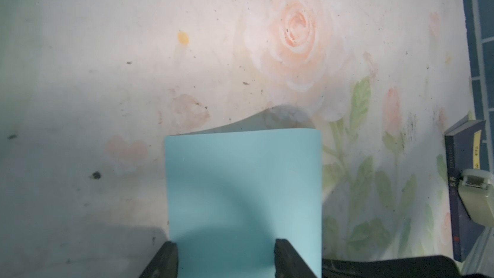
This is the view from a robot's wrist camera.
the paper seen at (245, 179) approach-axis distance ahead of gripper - 1.9 cm.
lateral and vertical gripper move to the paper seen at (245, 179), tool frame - Right 1.0 cm, up 2.0 cm.
